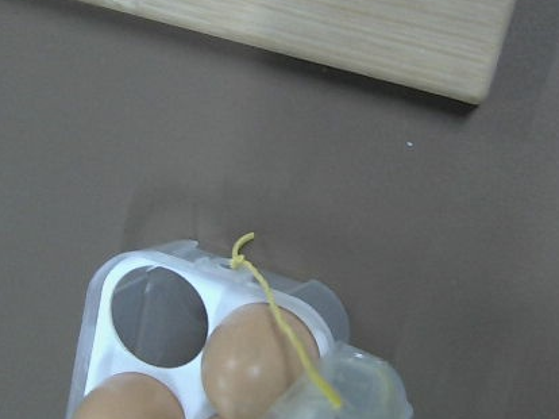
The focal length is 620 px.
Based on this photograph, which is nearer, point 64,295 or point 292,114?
point 292,114

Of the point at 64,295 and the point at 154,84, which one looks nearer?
the point at 154,84

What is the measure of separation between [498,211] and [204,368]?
124 millimetres

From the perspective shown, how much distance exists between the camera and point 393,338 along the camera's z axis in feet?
0.829

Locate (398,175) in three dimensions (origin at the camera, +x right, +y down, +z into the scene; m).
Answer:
(0.047, -0.014, 0.243)

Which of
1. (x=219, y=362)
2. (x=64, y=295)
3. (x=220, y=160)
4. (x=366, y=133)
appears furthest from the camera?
(x=64, y=295)

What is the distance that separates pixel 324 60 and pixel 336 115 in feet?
0.083

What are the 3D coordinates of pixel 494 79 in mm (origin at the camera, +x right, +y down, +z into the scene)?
(80, -48, 226)

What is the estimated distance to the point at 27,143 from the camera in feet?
0.971

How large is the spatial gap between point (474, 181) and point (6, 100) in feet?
0.691

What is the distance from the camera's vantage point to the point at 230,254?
0.890 feet

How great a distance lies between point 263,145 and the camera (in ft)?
0.851

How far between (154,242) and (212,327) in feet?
0.186

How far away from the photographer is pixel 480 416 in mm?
246

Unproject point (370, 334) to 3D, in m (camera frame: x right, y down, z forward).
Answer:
(0.038, 0.052, 0.256)

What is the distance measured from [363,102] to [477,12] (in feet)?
0.179

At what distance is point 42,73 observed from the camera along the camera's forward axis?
28.8 cm

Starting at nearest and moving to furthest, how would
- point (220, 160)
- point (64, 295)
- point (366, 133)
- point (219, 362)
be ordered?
point (219, 362)
point (366, 133)
point (220, 160)
point (64, 295)

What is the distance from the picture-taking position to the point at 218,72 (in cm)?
26.1

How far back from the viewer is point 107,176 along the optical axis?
285 millimetres

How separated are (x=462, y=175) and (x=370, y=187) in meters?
0.036

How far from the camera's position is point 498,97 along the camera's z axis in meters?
0.226

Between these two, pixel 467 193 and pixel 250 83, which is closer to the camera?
pixel 467 193
